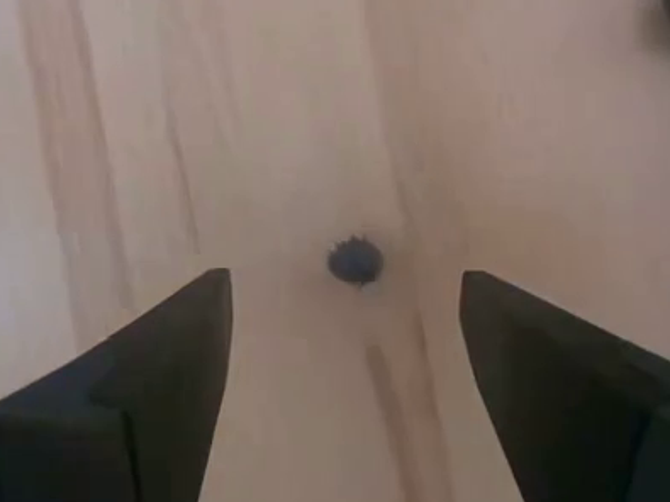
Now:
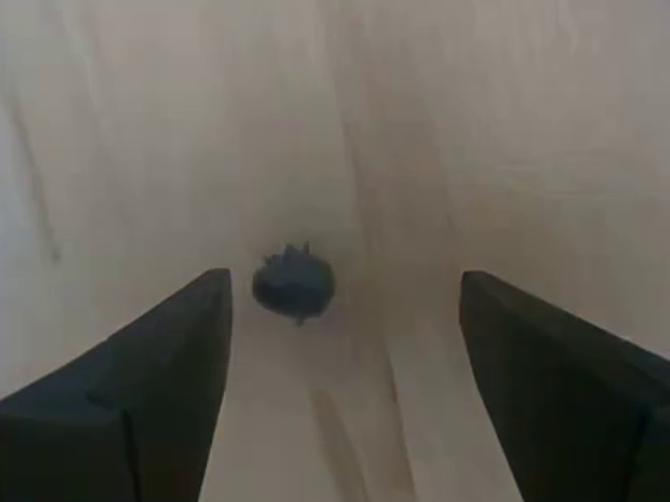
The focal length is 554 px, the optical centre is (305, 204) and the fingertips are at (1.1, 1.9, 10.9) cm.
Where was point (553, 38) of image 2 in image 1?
[526, 96]
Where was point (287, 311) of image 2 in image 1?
[350, 281]
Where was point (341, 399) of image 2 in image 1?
[388, 350]
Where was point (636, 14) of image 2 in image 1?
[580, 81]
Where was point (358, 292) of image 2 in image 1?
[399, 268]
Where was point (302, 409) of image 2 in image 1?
[358, 359]
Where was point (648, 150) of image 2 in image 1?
[596, 175]
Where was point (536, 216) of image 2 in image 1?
[521, 217]
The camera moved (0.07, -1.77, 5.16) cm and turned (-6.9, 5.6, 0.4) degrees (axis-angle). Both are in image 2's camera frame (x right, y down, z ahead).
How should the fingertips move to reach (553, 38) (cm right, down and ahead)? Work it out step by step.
In image 1: (526, 96)
Lens distortion: small
Corrected for the turn = (526, 96) rotated by (6.9, -5.6, -0.4) degrees = (470, 28)
Shift in x = 470 - 553 = -83 px
Pixels from centre = 470 - 305 = 165 px
Depth = (focal length * move right - pixels from centre * move ahead) / shift = (554 * 0.07 - 165 * 5.16) / (-83) = (38.78 - 851.4) / (-83) = -812.62 / (-83) = 9.8 cm
Right of the camera = (x - centre x) * depth / focal length = (553 - 305) * 9.8 / 554 = 4.4 cm
Down from the camera = (y - centre y) * depth / focal length = (38 - 204) * 9.8 / 554 = -2.9 cm
Offset = (right, down, depth) - fingertips = (4.4, -2.9, 9.8) - (1.1, 1.9, 10.9) = (3.3, -4.8, -1.1) cm
Is that point where the fingertips would close? no
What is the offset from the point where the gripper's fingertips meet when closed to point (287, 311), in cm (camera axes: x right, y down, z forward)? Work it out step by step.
In image 1: (350, 281)
Lens distortion: small
Corrected for the turn = (350, 281) rotated by (6.9, -5.6, -0.4) degrees = (296, 213)
Shift in y = 213 - 311 = -98 px
Pixels from centre = 213 - 204 = 9 px
Depth = (focal length * move down - pixels from centre * move ahead) / shift = (554 * (-1.77) - 9 * 5.16) / (-98) = (-980.58 - 46.44) / (-98) = -1027.02 / (-98) = 10.5 cm
Right of the camera = (x - centre x) * depth / focal length = (287 - 305) * 10.5 / 554 = -0.3 cm
Down from the camera = (y - centre y) * depth / focal length = (311 - 204) * 10.5 / 554 = 2.0 cm
Offset = (right, down, depth) - fingertips = (-0.3, 2.0, 10.5) - (1.1, 1.9, 10.9) = (-1.4, 0.1, -0.4) cm
Is that point where the fingertips would close? yes
